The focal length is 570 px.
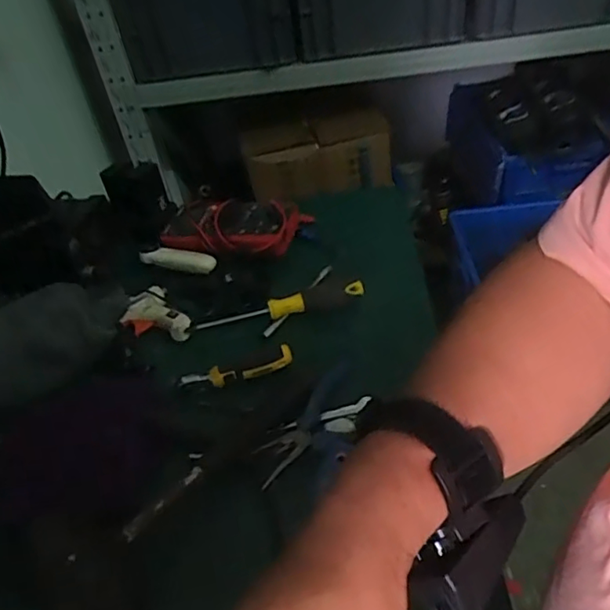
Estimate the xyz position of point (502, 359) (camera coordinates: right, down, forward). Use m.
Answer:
(0.098, 0.027, 0.279)

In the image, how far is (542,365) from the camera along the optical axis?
0.283m

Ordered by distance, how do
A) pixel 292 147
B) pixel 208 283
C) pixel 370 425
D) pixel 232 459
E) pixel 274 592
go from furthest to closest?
1. pixel 292 147
2. pixel 208 283
3. pixel 232 459
4. pixel 370 425
5. pixel 274 592

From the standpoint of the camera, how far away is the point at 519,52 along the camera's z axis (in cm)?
171.9

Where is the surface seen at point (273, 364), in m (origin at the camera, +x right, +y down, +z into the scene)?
(-0.034, 0.064, 0.602)

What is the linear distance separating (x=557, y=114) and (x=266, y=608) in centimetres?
174.5

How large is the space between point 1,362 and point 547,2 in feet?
4.557

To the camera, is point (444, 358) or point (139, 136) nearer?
point (444, 358)

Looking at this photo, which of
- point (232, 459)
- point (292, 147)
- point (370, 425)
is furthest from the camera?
point (292, 147)

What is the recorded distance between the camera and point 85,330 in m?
0.652

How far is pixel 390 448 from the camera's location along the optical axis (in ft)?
0.833

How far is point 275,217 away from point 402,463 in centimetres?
57.9

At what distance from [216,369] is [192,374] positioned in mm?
27

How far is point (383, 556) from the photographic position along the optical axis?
22.1 cm

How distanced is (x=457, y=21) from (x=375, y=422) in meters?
1.319

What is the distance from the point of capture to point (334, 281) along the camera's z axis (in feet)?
2.278

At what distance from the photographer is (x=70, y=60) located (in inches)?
55.66

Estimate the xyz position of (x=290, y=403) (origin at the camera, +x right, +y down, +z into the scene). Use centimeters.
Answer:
(-1.5, 9.9, 57.0)

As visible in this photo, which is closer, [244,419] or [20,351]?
[244,419]

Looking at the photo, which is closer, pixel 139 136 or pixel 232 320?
pixel 232 320

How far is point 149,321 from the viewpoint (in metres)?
0.688

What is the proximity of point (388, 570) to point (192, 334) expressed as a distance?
47.6 cm

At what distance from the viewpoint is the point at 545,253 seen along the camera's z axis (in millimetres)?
310
